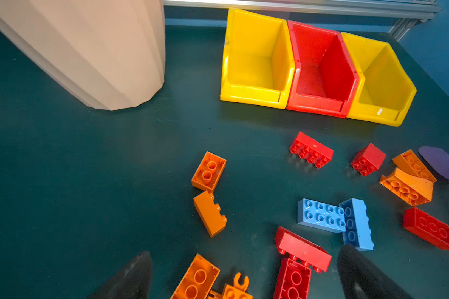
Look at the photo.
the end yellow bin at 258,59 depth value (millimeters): 418
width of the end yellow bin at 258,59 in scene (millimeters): 120
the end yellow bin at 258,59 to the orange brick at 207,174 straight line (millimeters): 287
